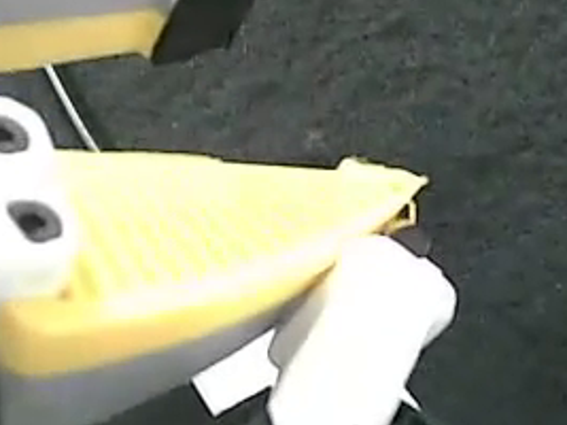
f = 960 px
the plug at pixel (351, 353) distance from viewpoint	11 cm
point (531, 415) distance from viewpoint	18 cm
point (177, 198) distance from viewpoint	11 cm
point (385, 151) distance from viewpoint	20 cm
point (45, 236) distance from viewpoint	9 cm
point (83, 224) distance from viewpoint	10 cm
